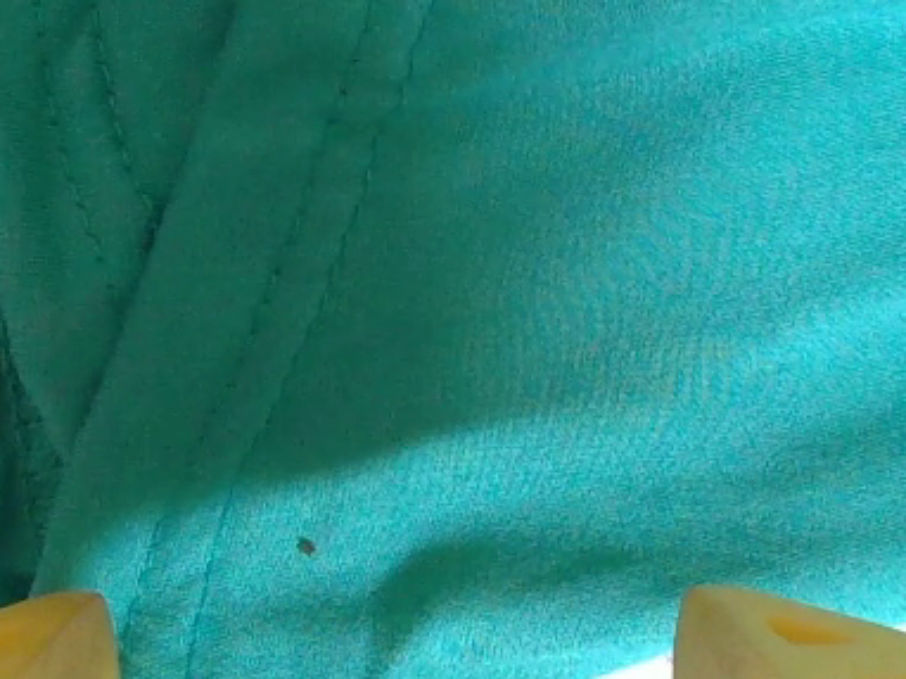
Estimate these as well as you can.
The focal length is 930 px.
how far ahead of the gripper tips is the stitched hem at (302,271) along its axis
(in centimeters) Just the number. 3.2
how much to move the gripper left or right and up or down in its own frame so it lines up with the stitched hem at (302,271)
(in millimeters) 11 to the left and 26 up
